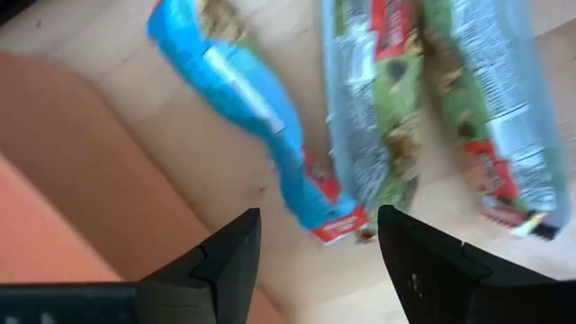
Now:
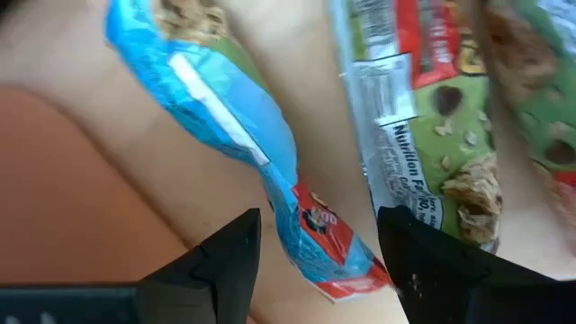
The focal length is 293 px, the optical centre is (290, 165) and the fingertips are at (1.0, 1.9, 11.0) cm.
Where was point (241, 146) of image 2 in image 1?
[261, 117]
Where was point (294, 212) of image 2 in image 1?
[301, 167]
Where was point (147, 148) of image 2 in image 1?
[162, 119]
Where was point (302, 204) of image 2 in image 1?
[308, 159]
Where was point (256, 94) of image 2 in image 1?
[272, 79]
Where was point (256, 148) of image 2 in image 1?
[273, 118]
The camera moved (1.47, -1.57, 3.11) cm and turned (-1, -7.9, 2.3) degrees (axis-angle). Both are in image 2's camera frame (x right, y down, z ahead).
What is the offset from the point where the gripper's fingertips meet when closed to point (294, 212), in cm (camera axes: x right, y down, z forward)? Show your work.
Match in image 1: (301, 167)
Lens distortion: small
Without the rotation = (301, 167) rotated by (1, 7.9, -2.3) degrees = (342, 161)
Disparity in y = 161 - 212 = -51 px
Pixels from centre = 161 - 165 = -4 px
Depth = (focal length × move down - pixels from centre × move ahead) / disparity = (293 × (-1.57) - (-4) × 3.11) / (-51) = (-460.01 - (-12.44)) / (-51) = -447.57 / (-51) = 8.8 cm
Right of the camera = (x - centre x) × depth / focal length = (294 - 290) × 8.8 / 293 = 0.1 cm
Down from the camera = (y - centre y) × depth / focal length = (212 - 165) × 8.8 / 293 = 1.4 cm
Offset = (right, down, depth) - fingertips = (0.1, 1.4, 8.8) - (1.0, 1.9, 11.0) = (-0.9, -0.5, -2.2) cm
Would closing now pinch that exact spot? maybe
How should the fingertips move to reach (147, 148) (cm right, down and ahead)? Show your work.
Match in image 1: (162, 119)
Lens distortion: small
Without the rotation = (162, 119) rotated by (1, 7.9, -2.3) degrees = (206, 120)
Disparity in x = 206 - 147 = 59 px
Pixels from centre = 206 - 290 = -84 px
Depth = (focal length × move right - pixels from centre × move ahead) / disparity = (293 × 1.47 - (-84) × 3.11) / 59 = (430.71 - (-261.24)) / 59 = 691.95 / 59 = 11.7 cm
Right of the camera = (x - centre x) × depth / focal length = (147 - 290) × 11.7 / 293 = -5.7 cm
Down from the camera = (y - centre y) × depth / focal length = (148 - 165) × 11.7 / 293 = -0.7 cm
Offset = (right, down, depth) - fingertips = (-5.7, -0.7, 11.7) - (1.0, 1.9, 11.0) = (-6.7, -2.6, 0.7) cm
Would closing now pinch that exact spot? no
